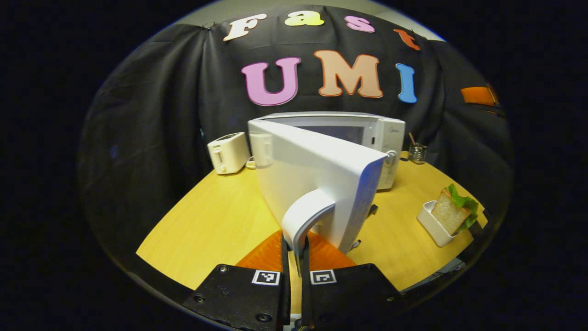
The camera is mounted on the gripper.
Of the two, the yellow table located at (206, 220) and the curved white door handle located at (305, 214), the one nearest the camera is the curved white door handle.
The picture puts the white toaster located at (227, 151) at a depth of 0.532 meters.
Seen from the camera, of the white microwave located at (367, 133) and the spot at pixel (215, 157) the further one is the spot at pixel (215, 157).
The camera is separated from the spot at pixel (337, 204) by 0.103 meters.
The spot at pixel (233, 219) has a depth from the camera of 0.338 meters.
By my estimate, the spot at pixel (232, 191) is 0.457 meters from the camera.
